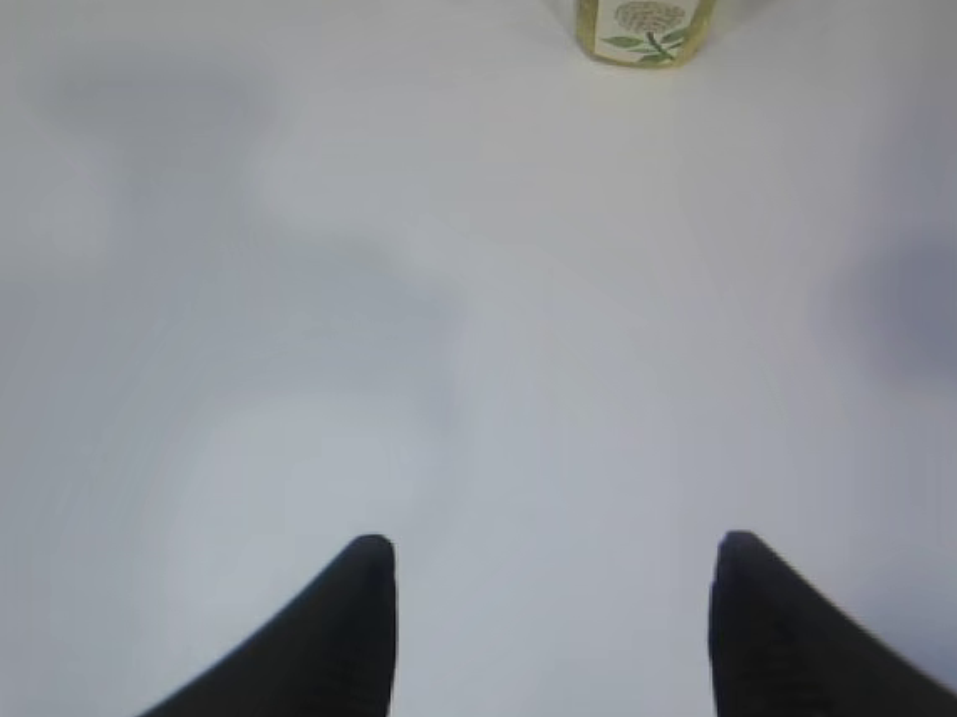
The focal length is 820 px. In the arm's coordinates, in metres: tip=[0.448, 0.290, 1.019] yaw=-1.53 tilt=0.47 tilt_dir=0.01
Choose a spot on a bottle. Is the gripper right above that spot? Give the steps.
Bottle: pixel (634, 32)
Going straight down, the gripper lands at: (535, 502)
Gap right in the image ≈ 0.040 m
Gap up in the image ≈ 0.203 m
Image right, in the arm's axes = (cos(yaw), sin(yaw)) = (cos(-1.53), sin(-1.53)) = (0.041, -0.999)
Image up, in the arm's axes = (-sin(yaw), cos(yaw)) = (0.999, 0.041)
Move = gap right × image right + gap up × image up = 0.040 × (0.041, -0.999) + 0.203 × (0.999, 0.041) = (0.204, -0.032) m
Target = tip + move = (0.448, 0.290) + (0.204, -0.032) = (0.652, 0.258) m
Distance to move = √(0.204² + (-0.032)²) = 0.206 m
Lined up (within 0.02 m)? 0.206 ≥ 0.02, so no
